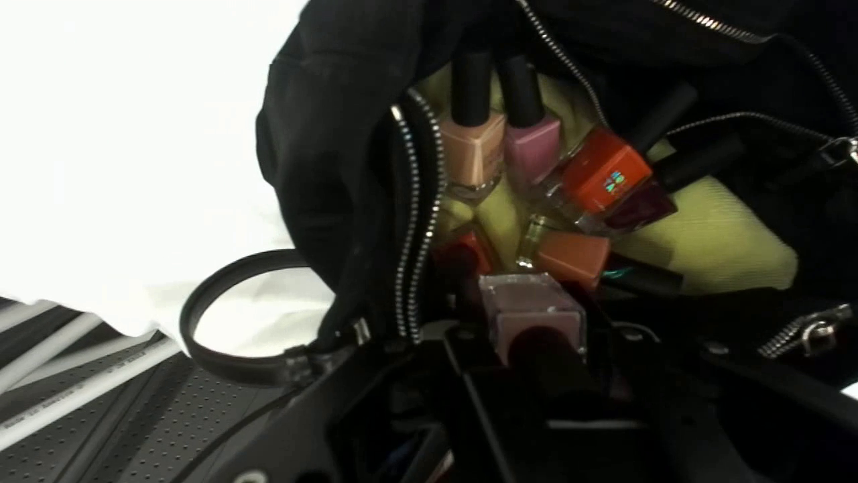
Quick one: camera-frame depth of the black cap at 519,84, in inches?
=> 8 in
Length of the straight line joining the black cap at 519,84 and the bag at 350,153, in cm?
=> 10 cm
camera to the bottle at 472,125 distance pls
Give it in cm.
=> 22 cm
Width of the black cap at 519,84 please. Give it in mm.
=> 16 mm
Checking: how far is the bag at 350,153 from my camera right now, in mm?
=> 142 mm
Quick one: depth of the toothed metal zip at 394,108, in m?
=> 0.14 m
